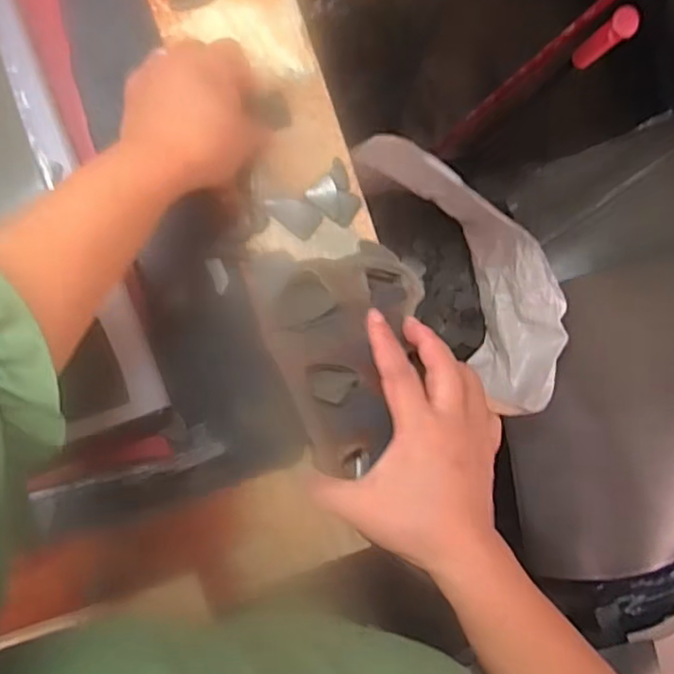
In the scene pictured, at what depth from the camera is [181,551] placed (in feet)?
1.43

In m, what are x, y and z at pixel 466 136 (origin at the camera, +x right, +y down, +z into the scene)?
(0.276, -0.422, 1.347)

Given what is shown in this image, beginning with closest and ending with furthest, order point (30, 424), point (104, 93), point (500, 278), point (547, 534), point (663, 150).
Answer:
point (30, 424), point (104, 93), point (500, 278), point (663, 150), point (547, 534)

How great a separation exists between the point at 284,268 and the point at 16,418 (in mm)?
195

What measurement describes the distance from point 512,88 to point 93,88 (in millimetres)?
1084

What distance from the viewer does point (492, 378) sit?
103.1 cm

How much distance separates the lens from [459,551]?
0.34 m

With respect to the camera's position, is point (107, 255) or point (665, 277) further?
point (665, 277)

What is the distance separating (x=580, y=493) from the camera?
4.049 ft

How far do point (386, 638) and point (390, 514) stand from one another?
0.07 meters

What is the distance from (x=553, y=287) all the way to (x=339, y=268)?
1.900 ft

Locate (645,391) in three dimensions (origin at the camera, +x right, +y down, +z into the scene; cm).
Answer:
(59.7, 10.8, 118.8)

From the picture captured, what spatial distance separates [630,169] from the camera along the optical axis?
1.11m

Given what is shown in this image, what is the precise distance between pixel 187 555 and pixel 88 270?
22.9 centimetres

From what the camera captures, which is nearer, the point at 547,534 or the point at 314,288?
the point at 314,288

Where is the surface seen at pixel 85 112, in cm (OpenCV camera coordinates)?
(-17.5, -15.5, 44.0)

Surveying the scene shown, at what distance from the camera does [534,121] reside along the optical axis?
1.33 meters

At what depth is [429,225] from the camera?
1071mm

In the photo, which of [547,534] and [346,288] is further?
[547,534]

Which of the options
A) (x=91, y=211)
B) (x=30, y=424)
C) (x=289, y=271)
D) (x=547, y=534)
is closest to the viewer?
(x=30, y=424)

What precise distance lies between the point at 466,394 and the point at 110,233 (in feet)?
0.74

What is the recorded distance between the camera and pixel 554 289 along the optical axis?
35.68 inches

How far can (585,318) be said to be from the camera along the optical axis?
3.933 feet
